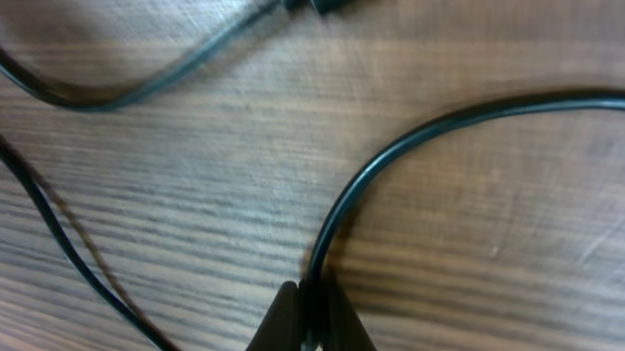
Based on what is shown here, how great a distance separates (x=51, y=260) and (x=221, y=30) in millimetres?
121

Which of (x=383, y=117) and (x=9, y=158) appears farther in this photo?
(x=9, y=158)

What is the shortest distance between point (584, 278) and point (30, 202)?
0.17 meters

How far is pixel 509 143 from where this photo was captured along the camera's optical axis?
69 mm

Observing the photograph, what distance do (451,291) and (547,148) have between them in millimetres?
40

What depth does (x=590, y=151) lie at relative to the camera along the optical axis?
0.07 m

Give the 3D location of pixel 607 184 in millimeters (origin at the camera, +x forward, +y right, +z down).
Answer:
(67, 57, 2)

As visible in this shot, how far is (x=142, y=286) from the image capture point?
0.412ft

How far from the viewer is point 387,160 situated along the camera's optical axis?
0.08 metres

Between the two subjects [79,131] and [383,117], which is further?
[79,131]

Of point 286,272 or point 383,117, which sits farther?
point 286,272

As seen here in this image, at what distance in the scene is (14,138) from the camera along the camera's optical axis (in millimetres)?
117

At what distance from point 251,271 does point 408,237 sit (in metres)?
0.05

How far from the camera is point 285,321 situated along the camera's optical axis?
0.07m

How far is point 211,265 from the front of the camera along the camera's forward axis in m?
0.11

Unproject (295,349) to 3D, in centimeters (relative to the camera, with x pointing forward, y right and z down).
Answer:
(6.8, -0.3, 3.4)

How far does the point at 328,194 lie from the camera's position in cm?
8.7
